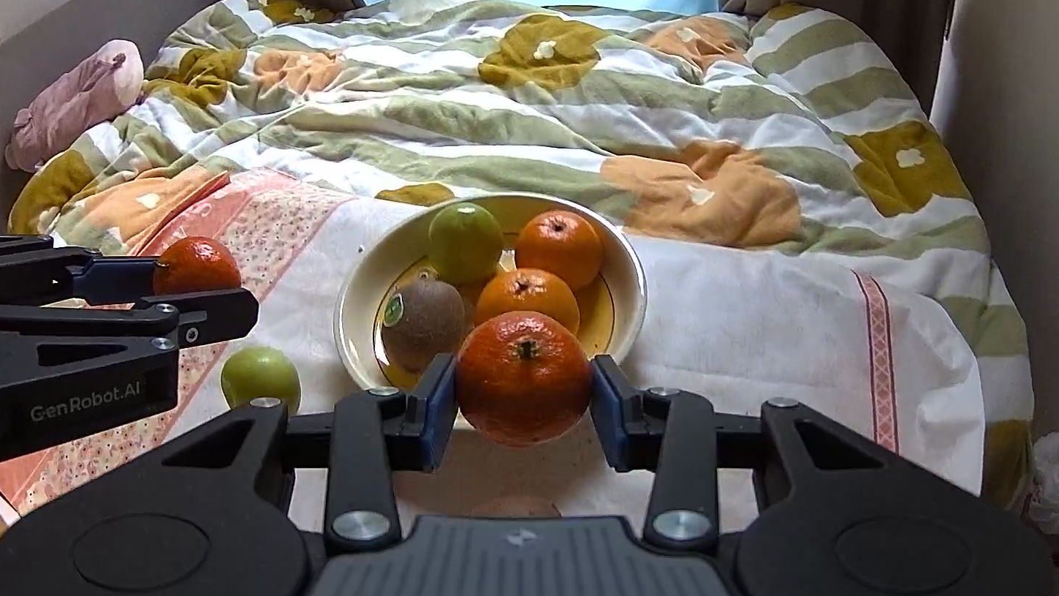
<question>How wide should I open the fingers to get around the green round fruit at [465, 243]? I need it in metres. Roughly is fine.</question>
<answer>around 0.05 metres</answer>
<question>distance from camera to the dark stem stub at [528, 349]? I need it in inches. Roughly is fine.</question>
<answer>around 5 inches</answer>
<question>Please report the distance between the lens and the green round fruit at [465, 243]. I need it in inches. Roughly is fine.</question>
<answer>around 14 inches</answer>
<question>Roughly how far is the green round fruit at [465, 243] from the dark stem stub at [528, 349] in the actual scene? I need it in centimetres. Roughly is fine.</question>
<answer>around 25 centimetres</answer>
